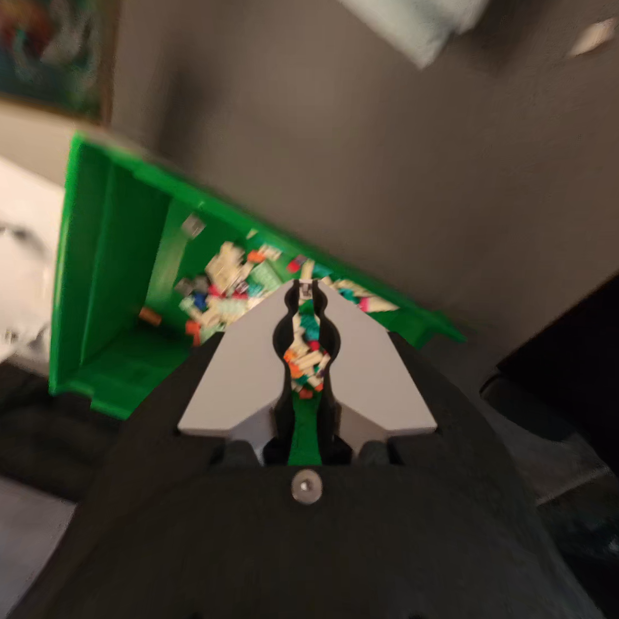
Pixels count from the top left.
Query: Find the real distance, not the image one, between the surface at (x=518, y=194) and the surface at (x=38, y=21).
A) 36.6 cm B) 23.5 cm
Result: A
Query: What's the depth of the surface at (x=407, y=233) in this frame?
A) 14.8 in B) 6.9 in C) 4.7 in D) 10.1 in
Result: D
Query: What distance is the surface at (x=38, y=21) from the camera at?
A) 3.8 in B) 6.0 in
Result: B
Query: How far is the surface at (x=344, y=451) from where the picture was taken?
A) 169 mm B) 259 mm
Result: B
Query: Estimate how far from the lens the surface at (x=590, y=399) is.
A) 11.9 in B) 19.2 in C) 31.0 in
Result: A
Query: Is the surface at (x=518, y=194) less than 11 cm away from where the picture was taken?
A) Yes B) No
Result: B
